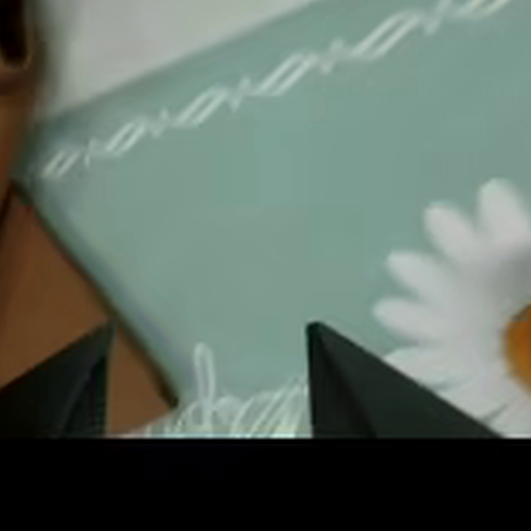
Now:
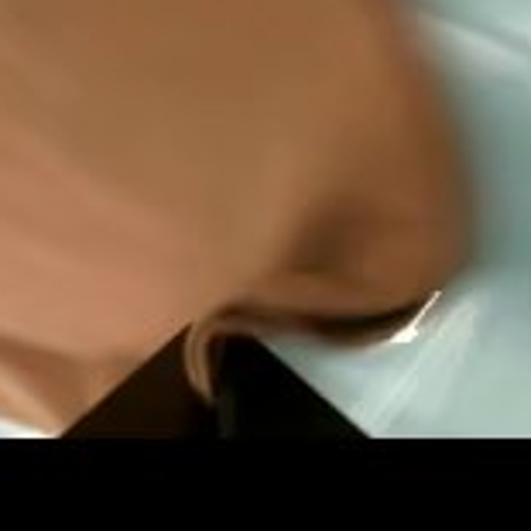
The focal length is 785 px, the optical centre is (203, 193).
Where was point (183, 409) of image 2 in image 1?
on the gripper
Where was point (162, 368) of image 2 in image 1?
on the gripper
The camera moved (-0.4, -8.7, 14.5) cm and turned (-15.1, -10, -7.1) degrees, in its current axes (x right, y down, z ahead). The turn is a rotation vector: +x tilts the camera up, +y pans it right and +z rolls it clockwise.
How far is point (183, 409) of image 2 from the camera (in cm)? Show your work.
In image 1: it moves with the camera, so can't triangulate
Depth by eye: about 14.6 cm
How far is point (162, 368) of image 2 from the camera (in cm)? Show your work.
In image 1: it moves with the camera, so can't triangulate
Depth by eye: about 16.2 cm
